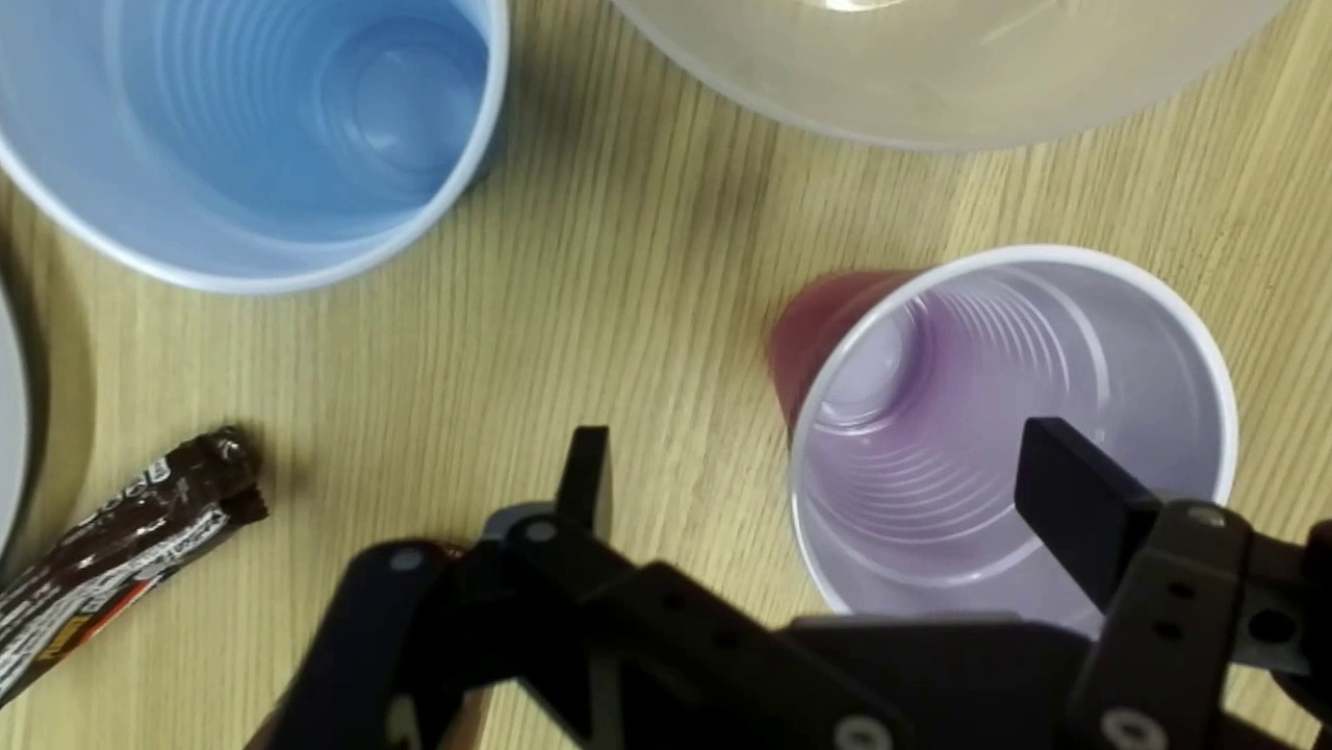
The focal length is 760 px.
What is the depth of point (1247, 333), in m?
0.277
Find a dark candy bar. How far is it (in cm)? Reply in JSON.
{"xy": [135, 564], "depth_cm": 25.3}
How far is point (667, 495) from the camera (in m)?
0.281
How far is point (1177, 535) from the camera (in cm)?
11.0
